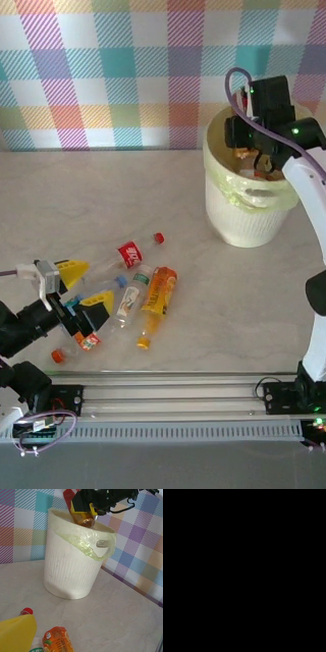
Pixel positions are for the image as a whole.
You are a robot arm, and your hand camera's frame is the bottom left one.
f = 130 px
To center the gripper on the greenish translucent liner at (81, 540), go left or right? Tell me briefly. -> Left, judging by the image.
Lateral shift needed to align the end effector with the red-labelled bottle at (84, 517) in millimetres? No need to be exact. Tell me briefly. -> 55 mm left, roughly.
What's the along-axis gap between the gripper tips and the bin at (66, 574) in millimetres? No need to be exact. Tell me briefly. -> Around 358 mm to go.
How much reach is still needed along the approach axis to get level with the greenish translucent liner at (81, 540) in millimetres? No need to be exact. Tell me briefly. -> About 346 mm along the axis.
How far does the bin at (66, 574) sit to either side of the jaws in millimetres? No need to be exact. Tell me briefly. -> Approximately 125 mm left.
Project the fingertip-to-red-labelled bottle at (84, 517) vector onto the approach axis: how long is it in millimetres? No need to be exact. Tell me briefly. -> Still 383 mm.
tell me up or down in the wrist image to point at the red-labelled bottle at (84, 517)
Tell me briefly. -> Head up to aim at the red-labelled bottle at (84, 517).
